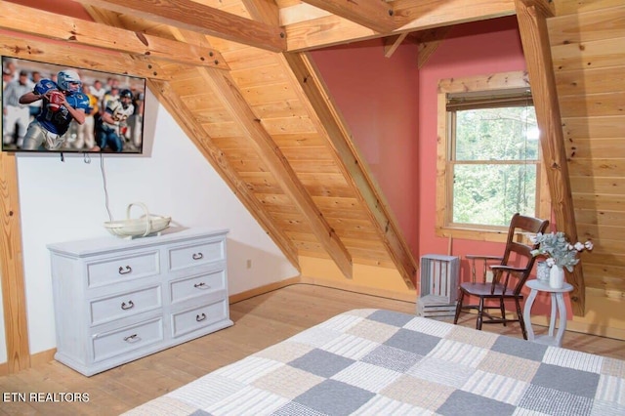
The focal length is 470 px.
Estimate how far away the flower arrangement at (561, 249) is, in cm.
300.8
